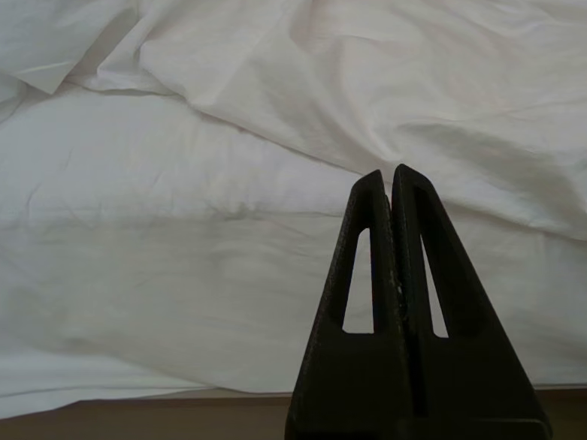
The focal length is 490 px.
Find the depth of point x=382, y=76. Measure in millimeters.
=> 395 millimetres
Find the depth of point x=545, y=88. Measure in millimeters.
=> 370 millimetres
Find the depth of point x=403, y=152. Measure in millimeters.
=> 372 millimetres
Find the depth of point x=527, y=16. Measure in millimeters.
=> 437 millimetres
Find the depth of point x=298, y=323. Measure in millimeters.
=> 471 millimetres
